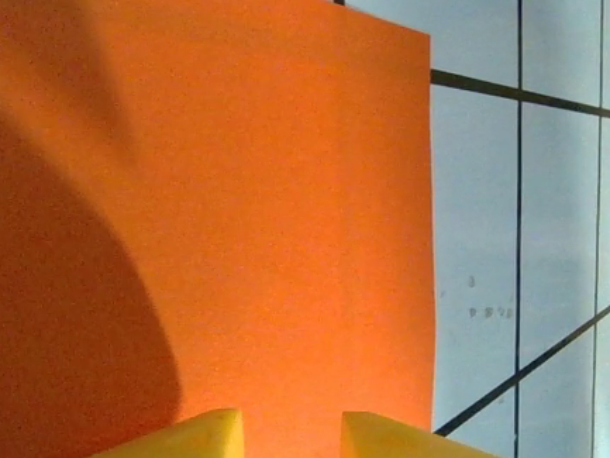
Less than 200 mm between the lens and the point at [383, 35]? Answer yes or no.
Yes

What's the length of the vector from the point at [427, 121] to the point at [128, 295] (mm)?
95 mm

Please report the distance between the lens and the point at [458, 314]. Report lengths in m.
0.166 m

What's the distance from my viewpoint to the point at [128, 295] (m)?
0.083 m

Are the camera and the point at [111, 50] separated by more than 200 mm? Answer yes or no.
No

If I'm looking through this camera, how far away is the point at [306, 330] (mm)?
114 mm

